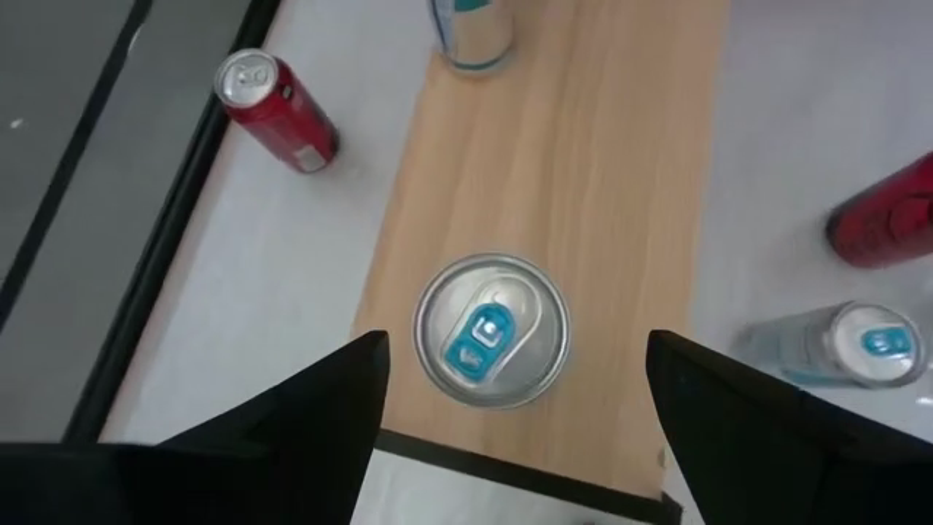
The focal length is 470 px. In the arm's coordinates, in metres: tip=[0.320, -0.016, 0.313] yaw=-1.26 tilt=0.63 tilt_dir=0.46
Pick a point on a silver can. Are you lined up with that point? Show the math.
Silver can: at (490, 314)
Going straight down, the gripper lands at: (517, 362)
Offset right in the picture ≈ -0.007 m
Offset up in the picture ≈ 0.016 m
Picture right, in the arm's axes = (cos(yaw), sin(yaw)) = (cos(-1.26), sin(-1.26)) = (0.306, -0.952)
Picture up, in the arm's axes = (-sin(yaw), cos(yaw)) = (0.952, 0.306)
Move = offset right × picture right + offset up × picture up = -0.007 × (0.306, -0.952) + 0.016 × (0.952, 0.306) = (0.013, 0.012) m
Target = tip + move = (0.320, -0.016) + (0.013, 0.012) = (0.333, -0.004) m
Distance to move = √(0.013² + 0.012²) = 0.018 m
Lined up (within 0.02 m)? 0.018 < 0.02, so yes
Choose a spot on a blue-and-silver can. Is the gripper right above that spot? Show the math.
Blue-and-silver can: at (474, 24)
Going straight down, the gripper lands at: (517, 362)
Offset right in the picture ≈ -0.022 m
Offset up in the picture ≈ 0.207 m
Picture right, in the arm's axes = (cos(yaw), sin(yaw)) = (cos(-1.26), sin(-1.26)) = (0.306, -0.952)
Picture up, in the arm's axes = (-sin(yaw), cos(yaw)) = (0.952, 0.306)
Move = offset right × picture right + offset up × picture up = -0.022 × (0.306, -0.952) + 0.207 × (0.952, 0.306) = (0.190, 0.084) m
Target = tip + move = (0.320, -0.016) + (0.190, 0.084) = (0.510, 0.068) m
Distance to move = √(0.190² + 0.084²) = 0.208 m
Lined up (within 0.02 m)? 0.208 ≥ 0.02, so no
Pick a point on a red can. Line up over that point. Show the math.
Red can: at (267, 101)
Going straight down, the gripper lands at: (517, 362)
Offset right in the picture ≈ -0.195 m
Offset up in the picture ≈ 0.218 m
Picture right, in the arm's axes = (cos(yaw), sin(yaw)) = (cos(-1.26), sin(-1.26)) = (0.306, -0.952)
Picture up, in the arm's axes = (-sin(yaw), cos(yaw)) = (0.952, 0.306)
Move = offset right × picture right + offset up × picture up = -0.195 × (0.306, -0.952) + 0.218 × (0.952, 0.306) = (0.148, 0.252) m
Target = tip + move = (0.320, -0.016) + (0.148, 0.252) = (0.468, 0.236) m
Distance to move = √(0.148² + 0.252²) = 0.292 m
Already lined up (within 0.02 m)? 0.292 ≥ 0.02, so no
